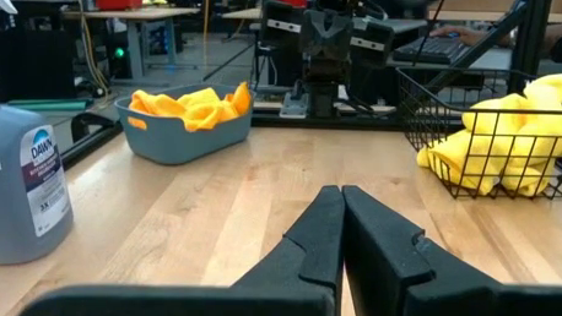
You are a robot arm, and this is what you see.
the surface at (41,190) camera depth (m): 0.391
the surface at (349,139) range from camera (m): 0.714
est. distance the surface at (41,190) to the surface at (560,251) (m): 0.520
the surface at (6,45) depth (from camera) (m): 3.813
the surface at (549,143) range from camera (m): 0.462
est. distance the surface at (349,139) to the surface at (333,145) (m): 0.049
the surface at (329,172) distance to camera (m): 0.583
depth reading for the surface at (333,145) (m): 0.681
